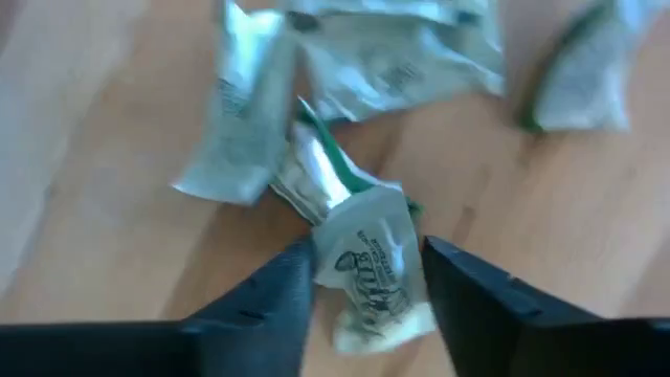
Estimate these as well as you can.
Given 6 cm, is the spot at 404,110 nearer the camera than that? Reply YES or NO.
NO
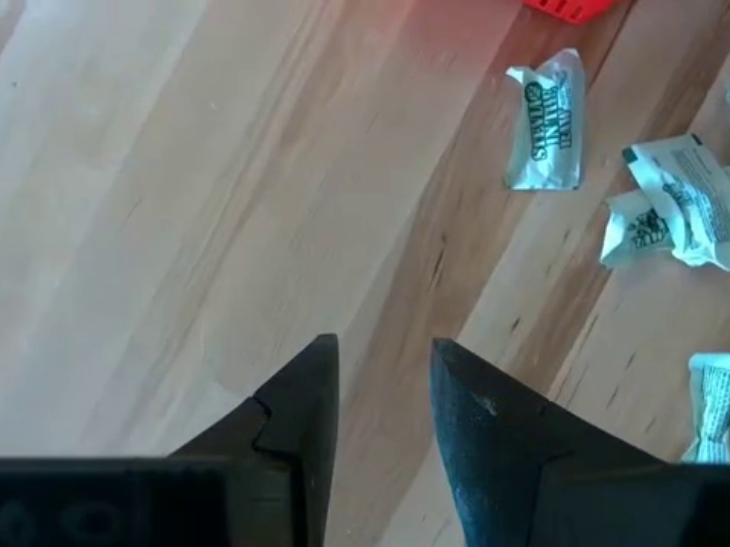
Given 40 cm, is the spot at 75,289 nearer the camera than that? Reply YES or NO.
YES
